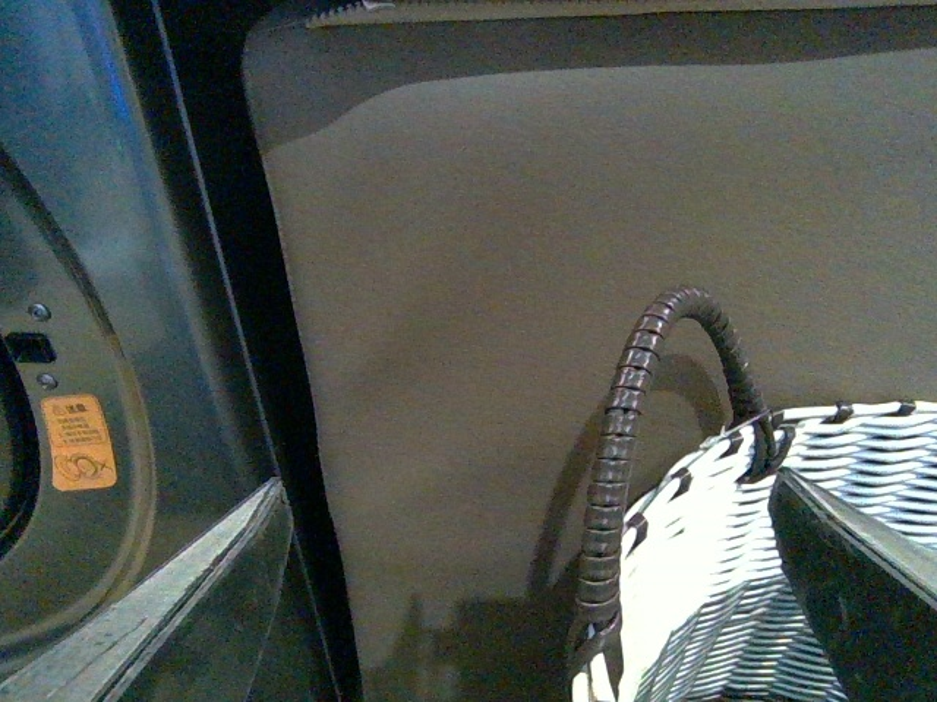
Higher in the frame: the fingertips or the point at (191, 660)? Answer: the fingertips
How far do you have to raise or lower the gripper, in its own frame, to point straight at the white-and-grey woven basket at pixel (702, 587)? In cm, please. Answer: 17.8 cm down
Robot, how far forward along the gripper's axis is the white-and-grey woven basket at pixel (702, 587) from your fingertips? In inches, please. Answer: 4.8 in
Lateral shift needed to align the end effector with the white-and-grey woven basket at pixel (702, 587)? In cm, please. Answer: 11.0 cm right
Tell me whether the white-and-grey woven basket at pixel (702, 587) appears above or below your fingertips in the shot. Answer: below
